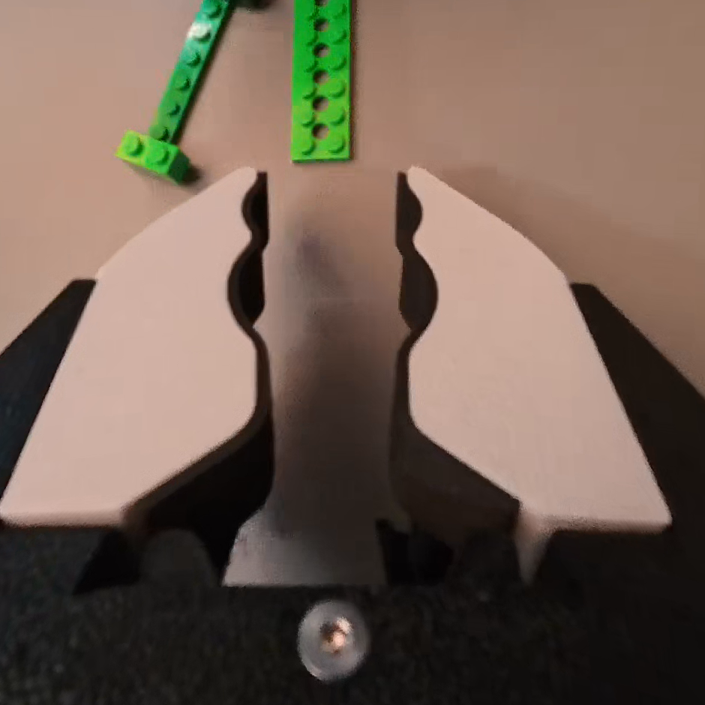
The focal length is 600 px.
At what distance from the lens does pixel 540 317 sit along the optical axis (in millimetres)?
90

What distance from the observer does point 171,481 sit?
0.227 ft

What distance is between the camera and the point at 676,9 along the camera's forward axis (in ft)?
0.481

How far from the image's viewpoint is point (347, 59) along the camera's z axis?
15.3cm

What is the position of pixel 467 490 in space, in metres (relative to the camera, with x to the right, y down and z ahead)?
(0.012, 0.014, 0.073)

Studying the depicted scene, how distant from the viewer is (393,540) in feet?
0.499

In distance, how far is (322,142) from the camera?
0.153 m

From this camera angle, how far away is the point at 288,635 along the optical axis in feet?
0.184

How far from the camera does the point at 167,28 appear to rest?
162mm

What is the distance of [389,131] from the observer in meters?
0.154
